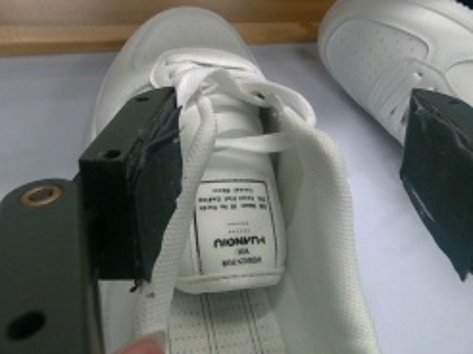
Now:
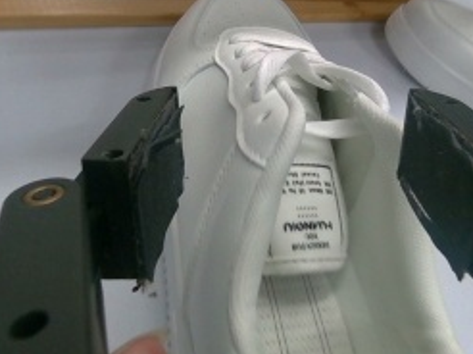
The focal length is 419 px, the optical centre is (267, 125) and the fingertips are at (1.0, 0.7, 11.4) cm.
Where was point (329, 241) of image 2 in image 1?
[262, 256]
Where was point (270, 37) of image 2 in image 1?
[207, 57]
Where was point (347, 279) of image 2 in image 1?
[285, 294]
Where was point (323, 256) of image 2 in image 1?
[255, 271]
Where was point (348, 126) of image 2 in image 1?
[278, 140]
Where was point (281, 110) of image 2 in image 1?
[194, 125]
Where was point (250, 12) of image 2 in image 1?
[193, 34]
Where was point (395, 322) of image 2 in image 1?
[325, 334]
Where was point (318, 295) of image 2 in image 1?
[256, 312]
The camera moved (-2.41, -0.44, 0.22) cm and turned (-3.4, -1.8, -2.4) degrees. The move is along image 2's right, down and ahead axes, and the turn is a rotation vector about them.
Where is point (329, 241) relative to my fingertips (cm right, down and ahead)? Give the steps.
In image 1: (262, 256)
Lens distortion: small
Without the rotation = (262, 256) rotated by (3.4, 1.8, 2.4) degrees = (270, 229)
Disparity in x = 270 - 329 = -59 px
Pixels from centre = 270 - 267 = 3 px
Depth = (focal length * move right - pixels from centre * move ahead) / disparity = (419 * (-2.41) - 3 * 0.22) / (-59) = (-1009.79 - 0.66) / (-59) = -1010.45 / (-59) = 17.1 cm
Right of the camera = (x - centre x) * depth / focal length = (329 - 267) * 17.1 / 419 = 2.5 cm
Down from the camera = (y - centre y) * depth / focal length = (241 - 125) * 17.1 / 419 = 4.7 cm
Offset = (right, down, depth) - fingertips = (2.5, 4.7, 17.1) - (1.0, 0.7, 11.4) = (1.5, 4.0, 5.7) cm
Between the fingers? no
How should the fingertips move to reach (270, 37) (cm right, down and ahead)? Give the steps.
In image 1: (207, 57)
Lens distortion: small
Without the rotation = (207, 57) rotated by (3.4, 1.8, 2.4) degrees = (223, 29)
Disparity in x = 223 - 270 = -47 px
Pixels from centre = 223 - 267 = -44 px
Depth = (focal length * move right - pixels from centre * move ahead) / disparity = (419 * (-2.41) - (-44) * 0.22) / (-47) = (-1009.79 - (-9.68)) / (-47) = -1000.11 / (-47) = 21.3 cm
Right of the camera = (x - centre x) * depth / focal length = (270 - 267) * 21.3 / 419 = 0.2 cm
Down from the camera = (y - centre y) * depth / focal length = (37 - 125) * 21.3 / 419 = -4.5 cm
Offset = (right, down, depth) - fingertips = (0.2, -4.5, 21.3) - (1.0, 0.7, 11.4) = (-0.8, -5.2, 9.9) cm
Between the fingers? no
